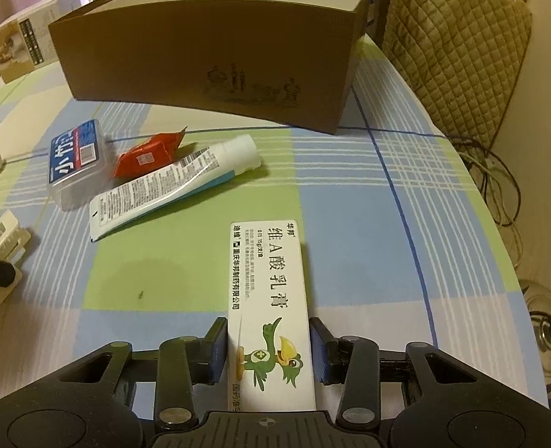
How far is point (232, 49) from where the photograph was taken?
0.233 m

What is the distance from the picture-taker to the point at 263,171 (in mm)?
245

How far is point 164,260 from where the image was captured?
195mm

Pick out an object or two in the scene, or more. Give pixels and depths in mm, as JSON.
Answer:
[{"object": "long white ointment box", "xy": [267, 279], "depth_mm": 140}, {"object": "quilted chair", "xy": [455, 45], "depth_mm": 539}, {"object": "open brown cardboard box", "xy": [205, 58], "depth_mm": 247}]

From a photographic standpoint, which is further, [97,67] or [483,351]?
[97,67]

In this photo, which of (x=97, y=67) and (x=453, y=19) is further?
(x=453, y=19)

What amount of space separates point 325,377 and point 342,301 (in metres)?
0.087

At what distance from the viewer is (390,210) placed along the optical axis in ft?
0.730

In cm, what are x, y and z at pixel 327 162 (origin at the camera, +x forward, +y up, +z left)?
(25.3, 5.1, -4.3)

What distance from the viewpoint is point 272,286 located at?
13.8 centimetres

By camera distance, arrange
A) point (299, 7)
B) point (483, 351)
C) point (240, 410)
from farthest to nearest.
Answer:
1. point (299, 7)
2. point (483, 351)
3. point (240, 410)

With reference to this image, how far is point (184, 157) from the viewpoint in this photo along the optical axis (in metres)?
0.233

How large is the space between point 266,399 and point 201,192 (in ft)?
0.534

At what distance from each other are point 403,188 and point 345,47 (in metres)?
0.119

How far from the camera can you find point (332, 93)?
24.2cm

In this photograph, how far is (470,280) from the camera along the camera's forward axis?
0.611ft

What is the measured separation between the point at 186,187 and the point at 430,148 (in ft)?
0.740

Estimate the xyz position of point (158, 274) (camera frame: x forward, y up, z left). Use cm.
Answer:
(18.9, -3.1, 7.5)
